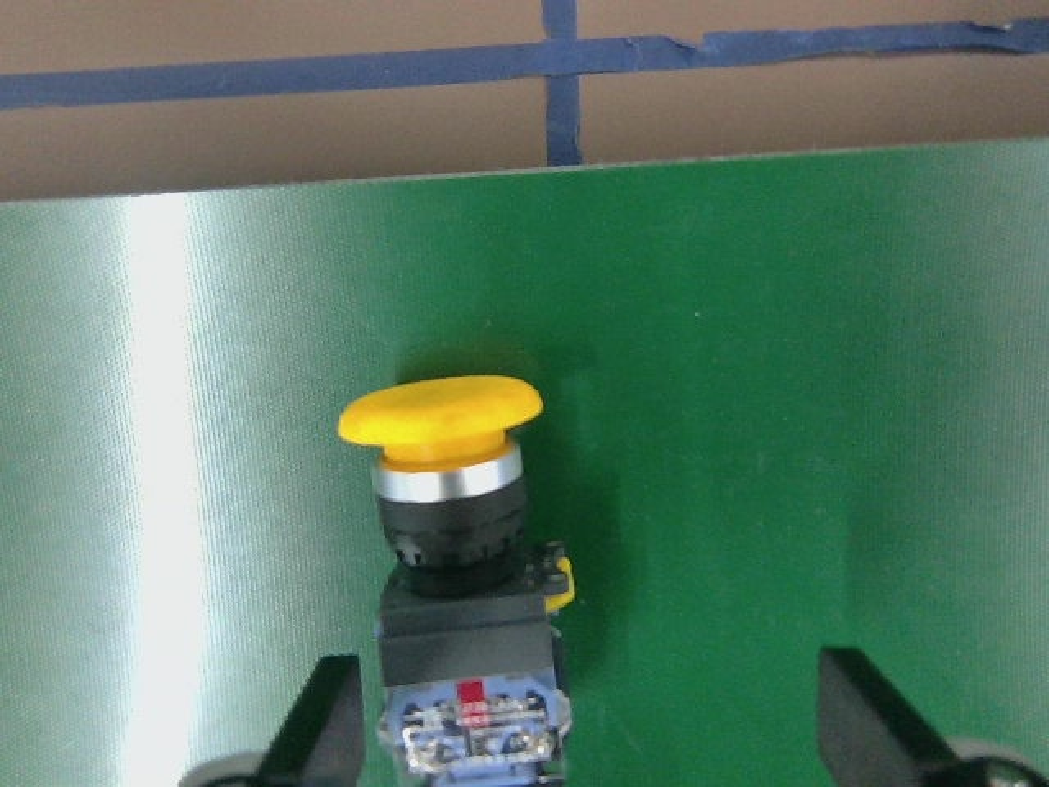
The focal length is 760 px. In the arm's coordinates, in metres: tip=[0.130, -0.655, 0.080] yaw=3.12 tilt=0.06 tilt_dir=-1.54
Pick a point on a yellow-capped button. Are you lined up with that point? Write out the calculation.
Yellow-capped button: at (449, 422)
Going straight down, the gripper lands at: (580, 646)
Offset right in the picture ≈ -0.025 m
Offset up in the picture ≈ 0.054 m
Picture right, in the arm's axes = (cos(yaw), sin(yaw)) = (cos(3.12), sin(3.12)) = (-1.000, 0.022)
Picture up, in the arm's axes = (-sin(yaw), cos(yaw)) = (-0.022, -1.000)
Move = offset right * picture right + offset up * picture up = -0.025 * (-1.000, 0.022) + 0.054 * (-0.022, -1.000) = (0.024, -0.055) m
Goal = tip + move = (0.130, -0.655) + (0.024, -0.055) = (0.154, -0.710) m
Distance to move = sqrt(0.024^2 + (-0.055)^2) = 0.060 m
Lined up (within 0.02 m)? 0.060 >= 0.02, so no
